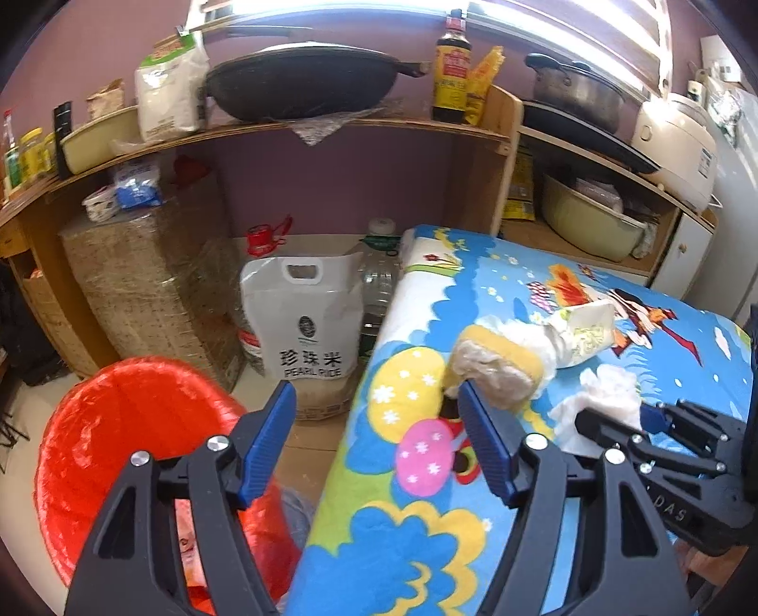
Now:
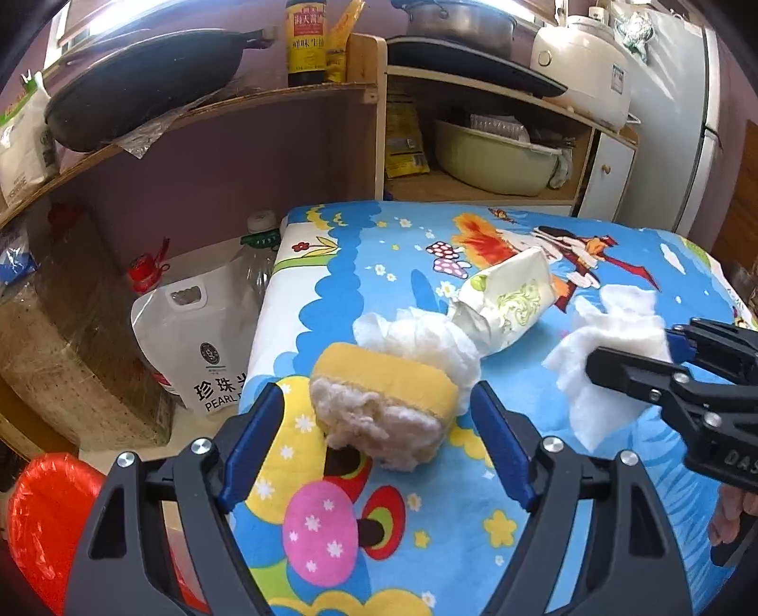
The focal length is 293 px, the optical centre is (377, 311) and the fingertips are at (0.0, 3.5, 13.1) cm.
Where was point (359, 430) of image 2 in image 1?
[483, 377]
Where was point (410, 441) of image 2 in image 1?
[510, 394]
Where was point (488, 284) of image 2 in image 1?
[570, 317]
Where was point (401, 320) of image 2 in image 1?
[512, 323]
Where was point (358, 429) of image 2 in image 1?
[483, 376]
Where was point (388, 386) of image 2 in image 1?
[508, 354]
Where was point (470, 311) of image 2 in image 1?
[554, 332]
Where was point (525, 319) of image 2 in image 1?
[589, 349]
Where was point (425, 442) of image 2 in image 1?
[520, 396]
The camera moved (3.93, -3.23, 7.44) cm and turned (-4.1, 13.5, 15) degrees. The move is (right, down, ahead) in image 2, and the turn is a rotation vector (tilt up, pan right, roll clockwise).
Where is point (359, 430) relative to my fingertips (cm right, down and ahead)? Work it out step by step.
Match in image 1: (483, 377)
Lens distortion: small
With the camera's turn undone = (483, 377) rotated by (4.1, -13.5, -15) degrees = (419, 333)
Shift in y = 333 - 430 = -97 px
Pixels from centre = 333 - 311 = 22 px
Depth = (focal length * move down - pixels from centre * move ahead) / shift = (293 * (-3.23) - 22 * 7.44) / (-97) = (-946.39 - 163.68) / (-97) = -1110.07 / (-97) = 11.4 cm
Right of the camera ~ -0.8 cm
Down from the camera ~ 4.9 cm
From the fingertips = (right, down, depth) - fingertips = (-0.8, 4.9, 11.4) - (0.0, 3.5, 13.1) = (-0.8, 1.4, -1.7) cm
Would closing now pinch that exact spot? yes
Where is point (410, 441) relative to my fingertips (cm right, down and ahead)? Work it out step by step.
Match in image 1: (510, 394)
Lens distortion: significant, but it mostly cancels in the depth
With the camera's turn undone = (510, 394) rotated by (4.1, -13.5, -15) degrees = (445, 341)
Shift in y = 341 - 441 = -100 px
Pixels from centre = 341 - 311 = 30 px
Depth = (focal length * move down - pixels from centre * move ahead) / shift = (293 * (-3.23) - 30 * 7.44) / (-100) = (-946.39 - 223.2) / (-100) = -1169.59 / (-100) = 11.7 cm
Right of the camera ~ 1.4 cm
Down from the camera ~ 5.6 cm
From the fingertips = (right, down, depth) - fingertips = (1.4, 5.6, 11.7) - (0.0, 3.5, 13.1) = (1.4, 2.1, -1.4) cm
Would closing now pinch that exact spot? maybe
